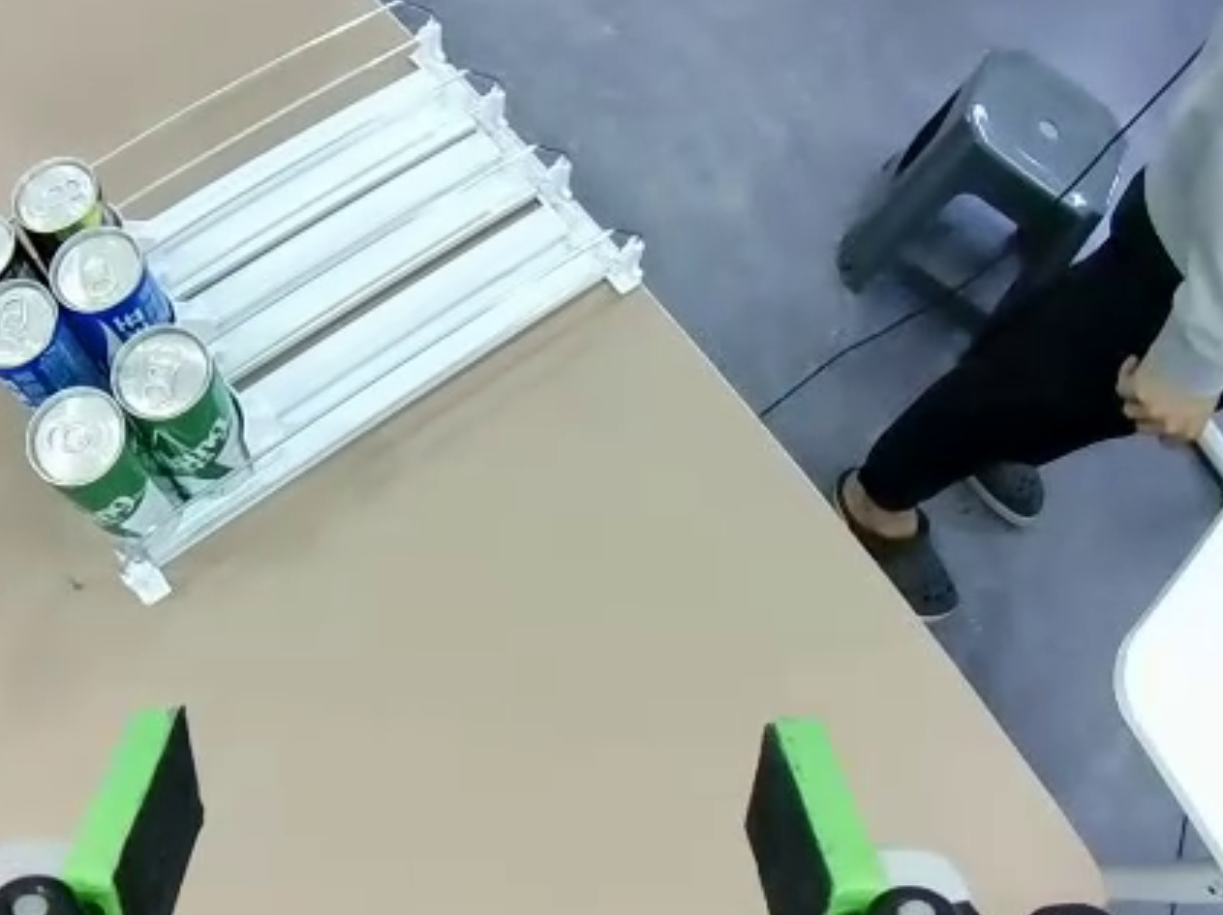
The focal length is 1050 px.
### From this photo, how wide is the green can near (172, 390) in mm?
48 mm

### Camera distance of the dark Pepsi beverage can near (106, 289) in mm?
521 mm

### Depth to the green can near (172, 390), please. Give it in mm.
504 mm

